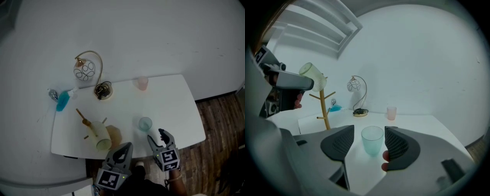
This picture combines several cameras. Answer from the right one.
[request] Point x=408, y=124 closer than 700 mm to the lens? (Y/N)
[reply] Y
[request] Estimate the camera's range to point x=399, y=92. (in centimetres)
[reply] 49.8 cm
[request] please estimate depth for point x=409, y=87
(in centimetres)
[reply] 45.2 cm
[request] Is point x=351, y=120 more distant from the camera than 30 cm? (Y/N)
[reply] Y
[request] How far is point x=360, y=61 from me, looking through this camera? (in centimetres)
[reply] 63.5 cm
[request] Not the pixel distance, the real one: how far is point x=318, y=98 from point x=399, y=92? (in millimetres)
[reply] 587 mm
